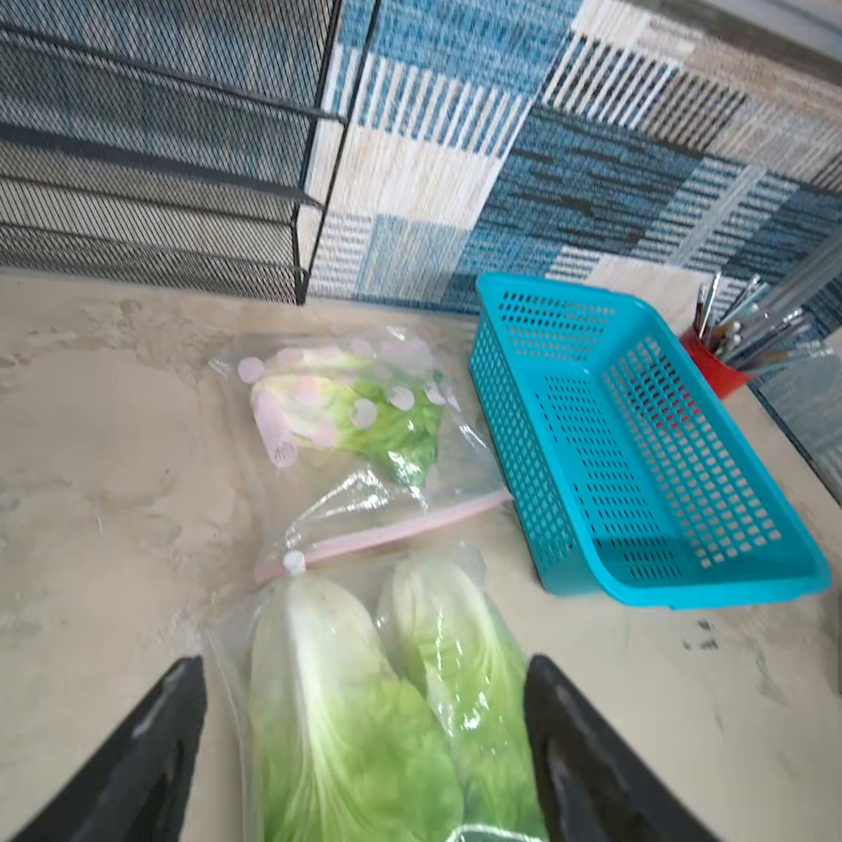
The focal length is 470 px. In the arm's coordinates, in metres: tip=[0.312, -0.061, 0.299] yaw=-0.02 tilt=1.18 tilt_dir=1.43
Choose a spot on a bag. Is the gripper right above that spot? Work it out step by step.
Bag: at (370, 466)
Spot straight below the gripper: (243, 775)
Error right in the image ≈ 0.070 m
Error up in the image ≈ 0.201 m
Image right, in the arm's axes = (cos(yaw), sin(yaw)) = (cos(-0.02), sin(-0.02)) = (1.000, -0.020)
Image up, in the arm's axes = (-sin(yaw), cos(yaw)) = (0.020, 1.000)
Move = error right × image right + error up × image up = 0.070 × (1.000, -0.020) + 0.201 × (0.020, 1.000) = (0.074, 0.200) m
New position = tip + move = (0.312, -0.061) + (0.074, 0.200) = (0.386, 0.139) m
Distance to move = √(0.074² + 0.200²) = 0.213 m
Lined up (within 0.02 m)? 0.213 ≥ 0.02, so no
